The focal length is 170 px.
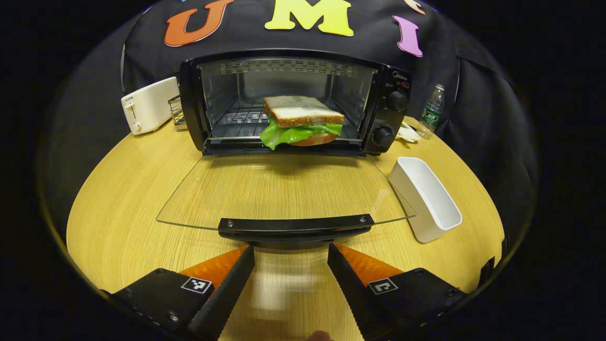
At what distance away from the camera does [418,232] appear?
0.162 meters

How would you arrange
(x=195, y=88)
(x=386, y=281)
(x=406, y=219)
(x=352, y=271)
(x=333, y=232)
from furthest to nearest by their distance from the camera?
(x=406, y=219) → (x=195, y=88) → (x=333, y=232) → (x=352, y=271) → (x=386, y=281)

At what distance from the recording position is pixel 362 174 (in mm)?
260

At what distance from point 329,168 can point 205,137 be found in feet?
0.673

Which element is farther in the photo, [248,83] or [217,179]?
[248,83]

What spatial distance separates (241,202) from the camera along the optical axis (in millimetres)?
197

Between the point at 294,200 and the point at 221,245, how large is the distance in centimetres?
10.8

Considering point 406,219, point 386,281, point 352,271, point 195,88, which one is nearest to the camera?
point 386,281

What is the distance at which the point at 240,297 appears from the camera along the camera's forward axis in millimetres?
105

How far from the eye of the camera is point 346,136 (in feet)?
0.847

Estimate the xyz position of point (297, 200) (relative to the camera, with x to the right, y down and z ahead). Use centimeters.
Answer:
(-0.7, 4.3, 20.9)

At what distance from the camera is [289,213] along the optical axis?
0.192 meters

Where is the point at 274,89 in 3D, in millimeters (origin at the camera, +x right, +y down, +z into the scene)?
(-66, -225, 361)

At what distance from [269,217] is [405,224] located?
18.1 centimetres

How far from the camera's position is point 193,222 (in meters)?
0.162

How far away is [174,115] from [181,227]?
0.337 metres

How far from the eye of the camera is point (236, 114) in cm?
31.5

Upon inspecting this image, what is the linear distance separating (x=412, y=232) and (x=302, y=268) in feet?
0.506

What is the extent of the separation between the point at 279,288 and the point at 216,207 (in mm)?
133

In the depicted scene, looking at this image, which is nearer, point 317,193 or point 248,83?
point 317,193

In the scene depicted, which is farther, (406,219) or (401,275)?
(406,219)

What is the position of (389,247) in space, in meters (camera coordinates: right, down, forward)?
(0.106, 0.103, 0.162)

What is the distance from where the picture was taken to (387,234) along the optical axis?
0.177 meters
